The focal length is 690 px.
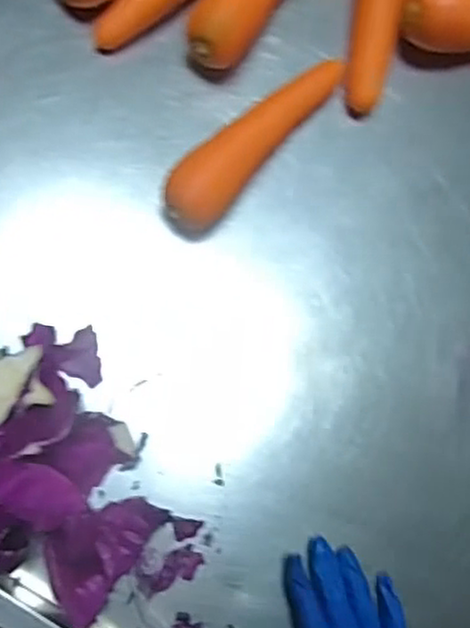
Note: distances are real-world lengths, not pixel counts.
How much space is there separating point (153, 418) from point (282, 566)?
14.5 centimetres

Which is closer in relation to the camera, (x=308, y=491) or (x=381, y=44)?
(x=308, y=491)

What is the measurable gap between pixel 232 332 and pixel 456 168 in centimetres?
23.1

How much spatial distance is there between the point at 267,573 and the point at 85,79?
411 millimetres

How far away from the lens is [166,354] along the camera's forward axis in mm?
528

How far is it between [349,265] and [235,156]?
123 millimetres

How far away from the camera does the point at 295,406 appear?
52.8cm

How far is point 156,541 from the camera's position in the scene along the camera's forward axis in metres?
0.49

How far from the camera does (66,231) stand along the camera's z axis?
53.6cm

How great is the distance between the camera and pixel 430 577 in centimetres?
51.5

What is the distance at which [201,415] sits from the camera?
518 mm

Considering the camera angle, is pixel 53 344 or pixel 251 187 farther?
pixel 251 187

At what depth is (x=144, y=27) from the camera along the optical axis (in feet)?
1.87

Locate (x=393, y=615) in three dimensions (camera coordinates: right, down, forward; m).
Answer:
(0.114, 0.218, 0.498)

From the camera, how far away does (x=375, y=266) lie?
560mm

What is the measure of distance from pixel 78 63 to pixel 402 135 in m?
0.27

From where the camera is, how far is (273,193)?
0.56 meters

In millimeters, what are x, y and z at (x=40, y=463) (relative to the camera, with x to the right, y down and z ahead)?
(-130, 100, 448)

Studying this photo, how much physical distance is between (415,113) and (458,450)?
0.903 feet

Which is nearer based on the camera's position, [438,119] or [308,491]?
[308,491]

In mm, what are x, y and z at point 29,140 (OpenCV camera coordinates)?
(-163, -136, 545)
